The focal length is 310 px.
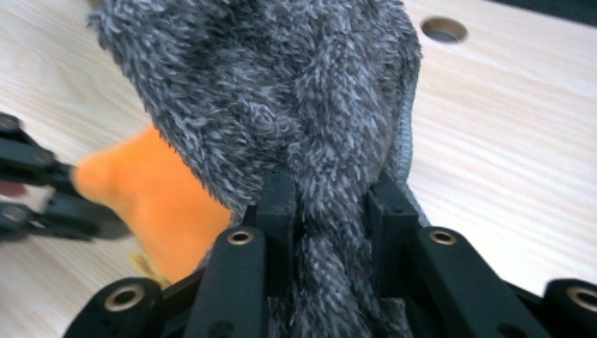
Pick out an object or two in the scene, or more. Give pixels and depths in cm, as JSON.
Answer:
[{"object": "orange toy", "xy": [148, 204], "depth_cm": 12.6}]

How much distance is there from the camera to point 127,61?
0.09 metres

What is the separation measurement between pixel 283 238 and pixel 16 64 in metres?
0.39

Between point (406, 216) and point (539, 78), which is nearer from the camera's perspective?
point (406, 216)

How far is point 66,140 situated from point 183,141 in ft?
0.77

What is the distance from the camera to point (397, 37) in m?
0.11

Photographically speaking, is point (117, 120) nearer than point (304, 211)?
No

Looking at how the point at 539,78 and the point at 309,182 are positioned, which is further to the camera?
the point at 539,78

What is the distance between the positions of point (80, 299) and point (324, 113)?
0.20m

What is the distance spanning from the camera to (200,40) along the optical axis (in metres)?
0.09

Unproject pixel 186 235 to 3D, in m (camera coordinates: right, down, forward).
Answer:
(-0.046, 0.028, 0.126)

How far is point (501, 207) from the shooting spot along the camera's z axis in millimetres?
219

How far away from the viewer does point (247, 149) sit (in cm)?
9.6

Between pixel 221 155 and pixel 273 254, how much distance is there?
3.5 cm

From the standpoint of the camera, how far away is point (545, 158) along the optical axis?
0.791 ft

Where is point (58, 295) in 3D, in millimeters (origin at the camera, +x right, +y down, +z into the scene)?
(-150, 79, 190)

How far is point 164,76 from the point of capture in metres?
0.09

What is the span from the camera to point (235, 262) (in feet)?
0.20
